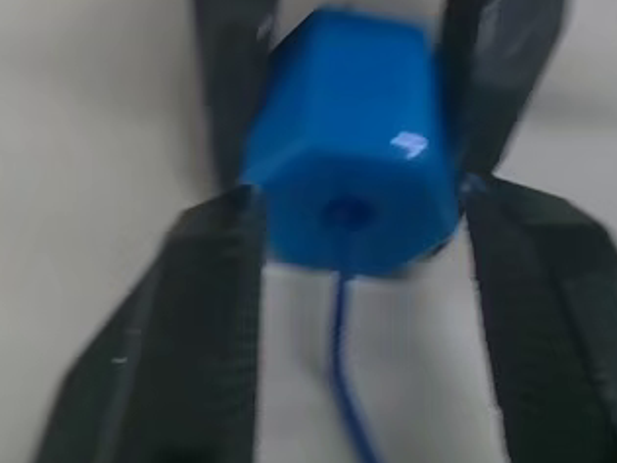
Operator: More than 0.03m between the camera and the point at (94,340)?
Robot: yep
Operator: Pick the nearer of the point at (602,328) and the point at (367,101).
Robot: point at (602,328)
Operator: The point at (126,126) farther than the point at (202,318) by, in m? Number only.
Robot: 0.065
